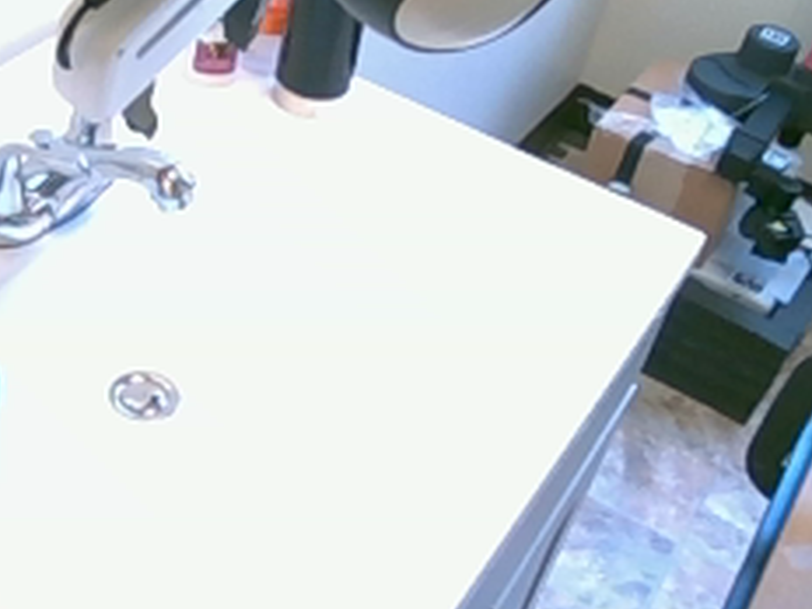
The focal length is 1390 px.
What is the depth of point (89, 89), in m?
0.70
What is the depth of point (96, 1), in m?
0.65
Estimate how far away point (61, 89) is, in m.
0.72
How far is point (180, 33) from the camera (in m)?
0.73
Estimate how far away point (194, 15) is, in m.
0.73
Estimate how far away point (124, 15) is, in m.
0.67
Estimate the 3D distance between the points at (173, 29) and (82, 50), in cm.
6.1
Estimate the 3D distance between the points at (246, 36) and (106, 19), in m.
0.19
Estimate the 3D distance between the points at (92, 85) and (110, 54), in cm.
2.5
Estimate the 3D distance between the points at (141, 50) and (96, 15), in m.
0.05
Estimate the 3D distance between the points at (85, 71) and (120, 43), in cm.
2.6
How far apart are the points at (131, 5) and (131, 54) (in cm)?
2.8
